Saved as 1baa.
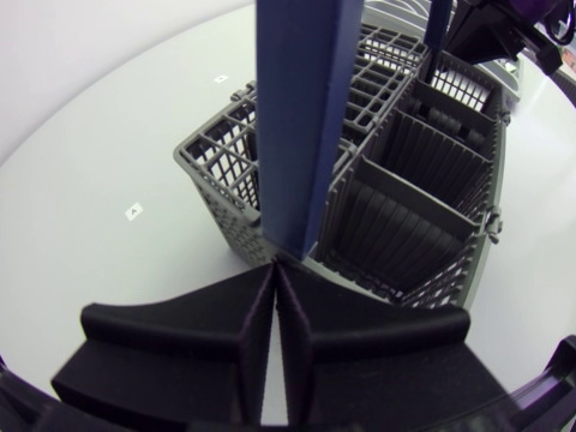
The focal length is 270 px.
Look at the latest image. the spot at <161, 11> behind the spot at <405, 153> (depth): 9 inches.
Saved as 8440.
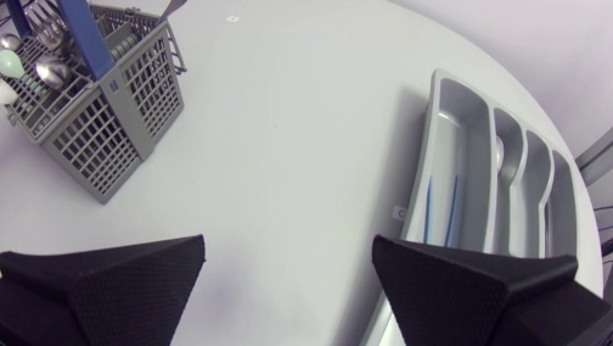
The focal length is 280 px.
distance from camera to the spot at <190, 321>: 7 inches.
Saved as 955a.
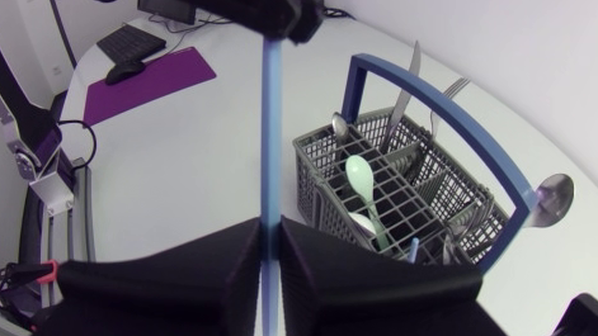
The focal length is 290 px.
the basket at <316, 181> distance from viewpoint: 10 inches.
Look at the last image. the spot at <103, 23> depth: 74 inches.
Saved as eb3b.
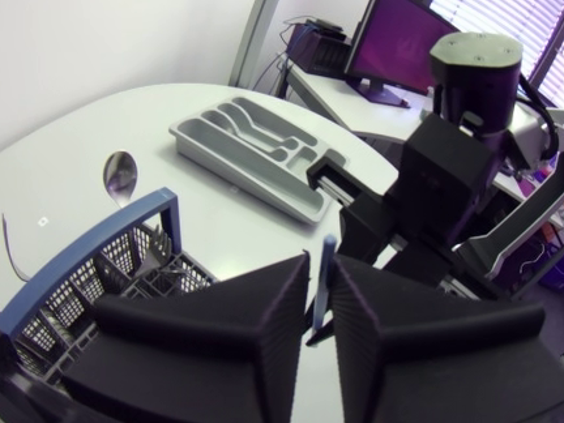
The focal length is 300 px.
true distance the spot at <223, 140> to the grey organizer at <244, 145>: 2 inches.
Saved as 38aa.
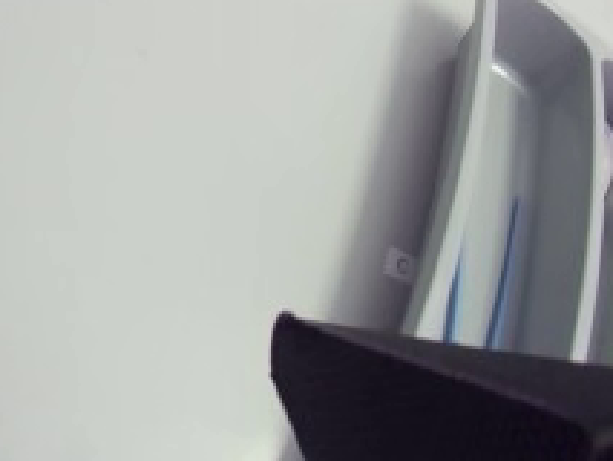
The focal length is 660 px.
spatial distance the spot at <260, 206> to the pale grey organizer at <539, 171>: 7 inches.
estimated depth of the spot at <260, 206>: 11 inches.
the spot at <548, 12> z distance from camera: 15 inches.
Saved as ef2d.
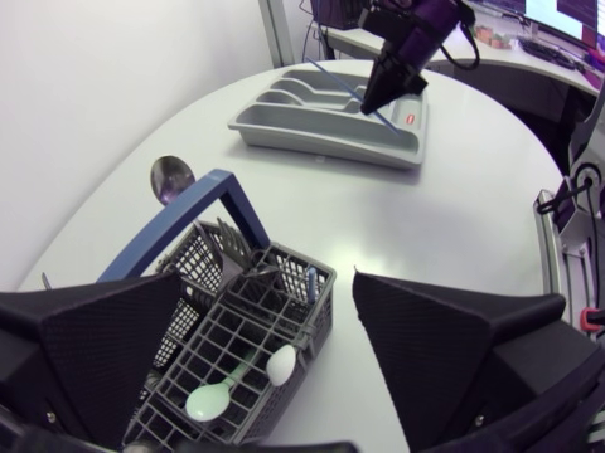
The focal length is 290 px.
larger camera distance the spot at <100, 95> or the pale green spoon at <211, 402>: The spot at <100, 95>.
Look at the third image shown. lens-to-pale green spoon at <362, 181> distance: 10 inches.
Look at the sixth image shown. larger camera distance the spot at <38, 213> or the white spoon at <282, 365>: The spot at <38, 213>.
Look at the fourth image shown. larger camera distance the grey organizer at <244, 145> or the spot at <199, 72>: The spot at <199, 72>.
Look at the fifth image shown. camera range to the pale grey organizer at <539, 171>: 15 inches.
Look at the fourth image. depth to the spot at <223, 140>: 25 inches.
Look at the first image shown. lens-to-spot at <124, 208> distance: 10 inches.
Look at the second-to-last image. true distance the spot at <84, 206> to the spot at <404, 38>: 9 inches.
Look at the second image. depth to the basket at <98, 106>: 6 inches.
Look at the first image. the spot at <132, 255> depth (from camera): 9 inches.
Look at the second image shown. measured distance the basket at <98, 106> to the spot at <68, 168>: 2 inches.
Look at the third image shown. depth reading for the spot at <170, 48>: 31 inches.
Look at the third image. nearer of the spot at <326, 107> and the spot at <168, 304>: The spot at <168, 304>.
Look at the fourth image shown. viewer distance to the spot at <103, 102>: 26 inches.
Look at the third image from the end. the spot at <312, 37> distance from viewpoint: 46 inches.
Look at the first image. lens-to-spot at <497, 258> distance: 8 inches.
